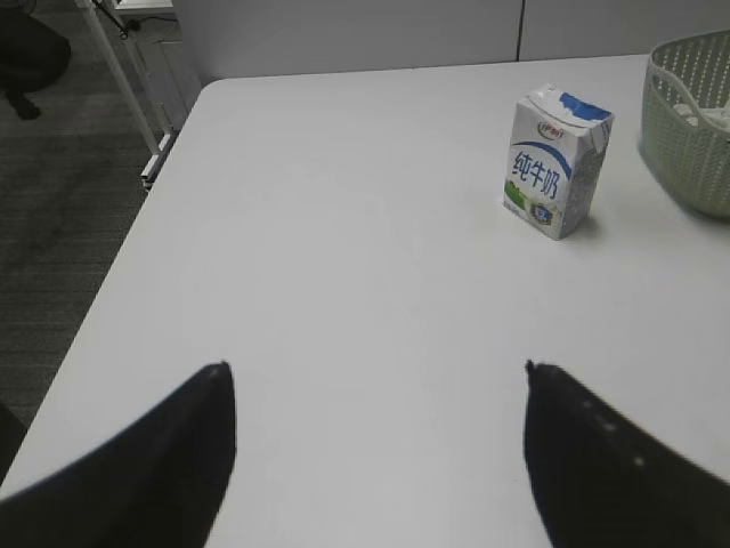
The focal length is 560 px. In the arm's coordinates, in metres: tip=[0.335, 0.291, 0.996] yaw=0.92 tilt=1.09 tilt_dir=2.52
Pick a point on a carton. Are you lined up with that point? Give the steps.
Carton: pixel (559, 143)
Going straight down, the gripper lands: below the image
Offset right in the image ≈ 0.127 m
Offset up in the image ≈ 0.271 m
Image right, in the arm's axes = (cos(yaw), sin(yaw)) = (cos(0.92), sin(0.92)) = (0.606, 0.796)
Image up, in the arm's axes = (-sin(yaw), cos(yaw)) = (-0.796, 0.606)
Move = offset right × image right + offset up × image up = 0.127 × (0.606, 0.796) + 0.271 × (-0.796, 0.606) = (-0.139, 0.265) m
Target = tip + move = (0.335, 0.291) + (-0.139, 0.265) = (0.196, 0.556) m
Distance to move = √((-0.139)² + 0.265²) = 0.299 m
Lined up (within 0.02 m)? 0.299 ≥ 0.02, so no
